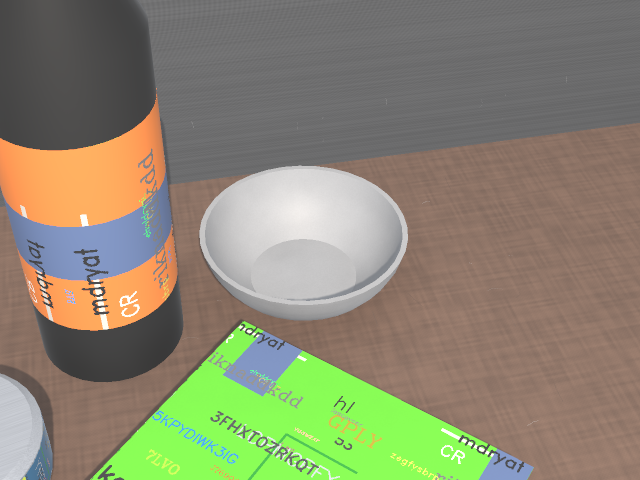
1. Say the depth of point (65, 317). Give it in inches.
18.3 inches
2. Which one is deeper in the image, point (221, 325) or point (469, 151)?
point (469, 151)
3. In this picture, how far from the camera is the bowl located at (303, 241)? Give it in inches.
22.5 inches
